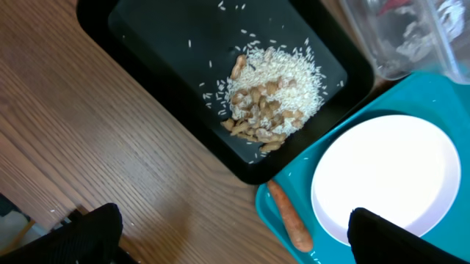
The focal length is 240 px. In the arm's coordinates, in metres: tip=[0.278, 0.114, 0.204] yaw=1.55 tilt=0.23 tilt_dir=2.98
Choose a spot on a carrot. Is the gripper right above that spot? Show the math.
Carrot: at (299, 235)
Spot straight below the gripper: (229, 122)
Gap right in the image ≈ 0.092 m
Gap up in the image ≈ -0.144 m
Image right, in the arm's axes = (cos(yaw), sin(yaw)) = (cos(1.55), sin(1.55)) = (0.021, 1.000)
Image up, in the arm's axes = (-sin(yaw), cos(yaw)) = (-1.000, 0.021)
Move = gap right × image right + gap up × image up = 0.092 × (0.021, 1.000) + (-0.144) × (-1.000, 0.021) = (0.146, 0.089) m
Target = tip + move = (0.278, 0.114) + (0.146, 0.089) = (0.424, 0.203) m
Length of the move = √(0.146² + 0.089²) = 0.171 m
Lined up (within 0.02 m)? 0.171 ≥ 0.02, so no
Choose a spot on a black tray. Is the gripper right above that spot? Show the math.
Black tray: at (142, 29)
Spot straight below the gripper: (229, 122)
Gap right in the image ≈ -0.098 m
Gap up in the image ≈ 0.105 m
Image right, in the arm's axes = (cos(yaw), sin(yaw)) = (cos(1.55), sin(1.55)) = (0.021, 1.000)
Image up, in the arm's axes = (-sin(yaw), cos(yaw)) = (-1.000, 0.021)
Move = gap right × image right + gap up × image up = -0.098 × (0.021, 1.000) + 0.105 × (-1.000, 0.021) = (-0.107, -0.096) m
Target = tip + move = (0.278, 0.114) + (-0.107, -0.096) = (0.171, 0.018) m
Length of the move = √((-0.107)² + (-0.096)²) = 0.144 m
Lined up (within 0.02 m)? 0.144 ≥ 0.02, so no
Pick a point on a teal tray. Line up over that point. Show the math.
Teal tray: at (427, 97)
Spot straight below the gripper: (229, 122)
Gap right in the image ≈ 0.242 m
Gap up in the image ≈ 0.033 m
Image right, in the arm's axes = (cos(yaw), sin(yaw)) = (cos(1.55), sin(1.55)) = (0.021, 1.000)
Image up, in the arm's axes = (-sin(yaw), cos(yaw)) = (-1.000, 0.021)
Move = gap right × image right + gap up × image up = 0.242 × (0.021, 1.000) + 0.033 × (-1.000, 0.021) = (-0.028, 0.243) m
Target = tip + move = (0.278, 0.114) + (-0.028, 0.243) = (0.250, 0.357) m
Length of the move = √((-0.028)² + 0.243²) = 0.245 m
Lined up already (within 0.02 m)? 0.245 ≥ 0.02, so no
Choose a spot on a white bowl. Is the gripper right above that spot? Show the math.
White bowl: at (387, 171)
Spot straight below the gripper: (229, 122)
Gap right in the image ≈ 0.209 m
Gap up in the image ≈ -0.065 m
Image right, in the arm's axes = (cos(yaw), sin(yaw)) = (cos(1.55), sin(1.55)) = (0.021, 1.000)
Image up, in the arm's axes = (-sin(yaw), cos(yaw)) = (-1.000, 0.021)
Move = gap right × image right + gap up × image up = 0.209 × (0.021, 1.000) + (-0.065) × (-1.000, 0.021) = (0.069, 0.208) m
Target = tip + move = (0.278, 0.114) + (0.069, 0.208) = (0.347, 0.322) m
Length of the move = √(0.069² + 0.208²) = 0.219 m
Lined up (within 0.02 m)? 0.219 ≥ 0.02, so no
